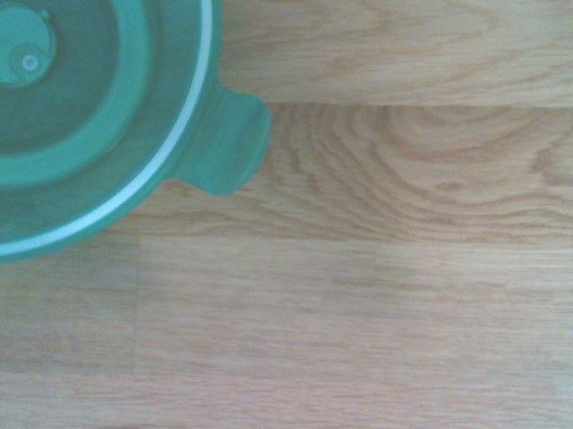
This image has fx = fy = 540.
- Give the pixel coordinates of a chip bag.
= not found
